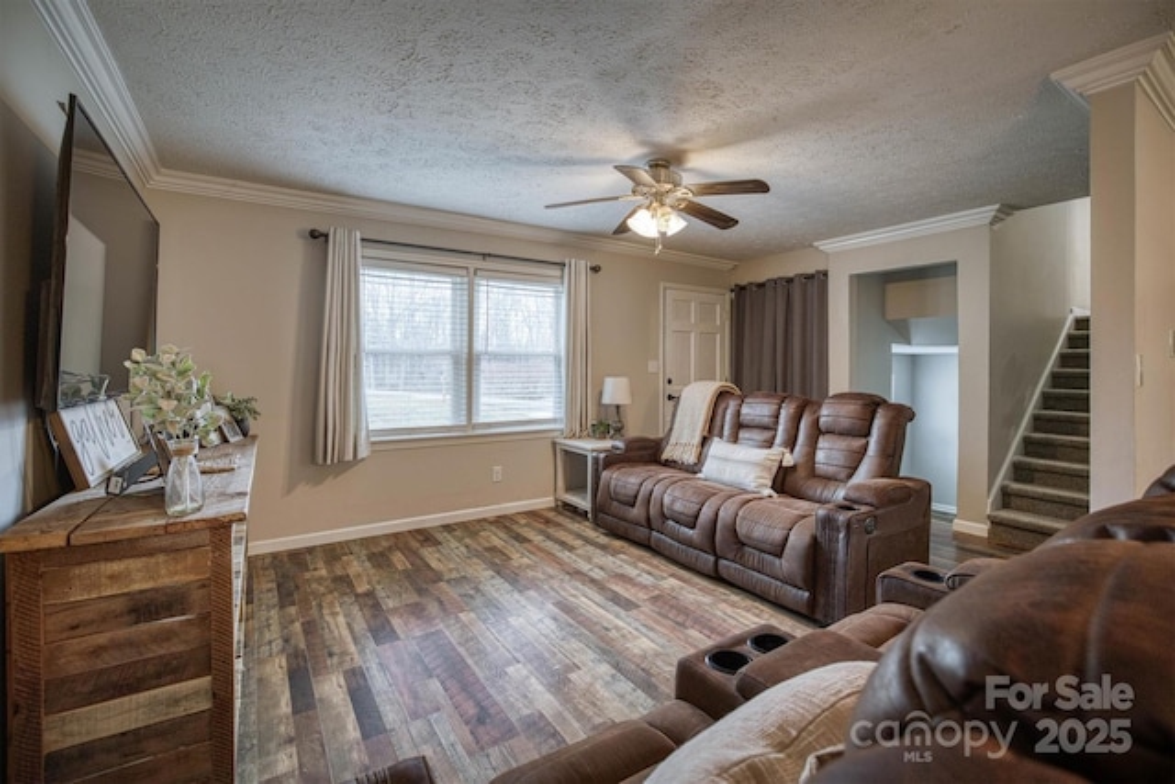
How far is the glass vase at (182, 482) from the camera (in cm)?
150.3
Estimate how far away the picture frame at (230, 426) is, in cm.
300.7
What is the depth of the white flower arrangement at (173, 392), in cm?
155.4
